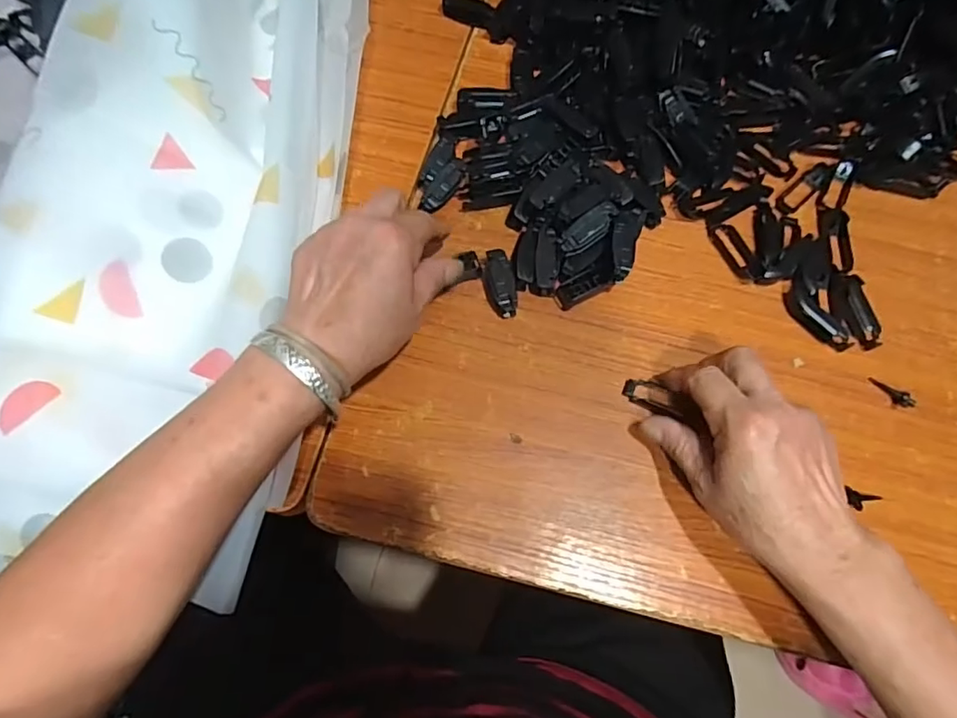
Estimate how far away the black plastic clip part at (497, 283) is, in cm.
39.3
